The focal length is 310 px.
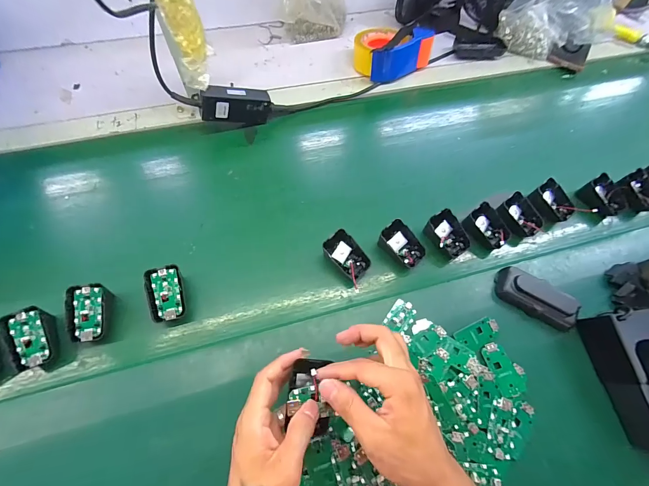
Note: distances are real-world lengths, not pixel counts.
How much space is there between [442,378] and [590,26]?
74.1 centimetres

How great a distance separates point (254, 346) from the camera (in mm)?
397

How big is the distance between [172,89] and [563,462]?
761mm

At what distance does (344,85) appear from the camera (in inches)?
24.89

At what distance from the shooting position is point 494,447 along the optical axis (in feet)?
1.185

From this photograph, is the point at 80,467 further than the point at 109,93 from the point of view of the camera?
No

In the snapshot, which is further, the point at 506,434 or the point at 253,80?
the point at 253,80

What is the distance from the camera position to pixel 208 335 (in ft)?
1.329

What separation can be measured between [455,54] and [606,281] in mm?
548

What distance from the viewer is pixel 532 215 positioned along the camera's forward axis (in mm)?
495

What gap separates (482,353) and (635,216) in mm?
403

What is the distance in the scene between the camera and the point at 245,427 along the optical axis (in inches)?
10.14

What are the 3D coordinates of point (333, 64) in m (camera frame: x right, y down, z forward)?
(0.020, -0.386, 0.673)

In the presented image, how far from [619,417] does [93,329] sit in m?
0.661

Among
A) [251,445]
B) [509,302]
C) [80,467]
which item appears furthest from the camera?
[509,302]

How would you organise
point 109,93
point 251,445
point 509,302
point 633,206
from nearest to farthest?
1. point 251,445
2. point 509,302
3. point 633,206
4. point 109,93

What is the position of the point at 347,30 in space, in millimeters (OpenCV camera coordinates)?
(55, -505, 741)

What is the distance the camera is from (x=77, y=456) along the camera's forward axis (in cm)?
34.2

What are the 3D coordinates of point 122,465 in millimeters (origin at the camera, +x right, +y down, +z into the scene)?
(-224, 247, 347)

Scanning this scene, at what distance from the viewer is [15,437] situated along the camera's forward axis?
1.141ft

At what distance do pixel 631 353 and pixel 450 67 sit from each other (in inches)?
24.47

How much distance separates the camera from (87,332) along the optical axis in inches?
15.02

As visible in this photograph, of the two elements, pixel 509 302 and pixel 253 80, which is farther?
pixel 253 80
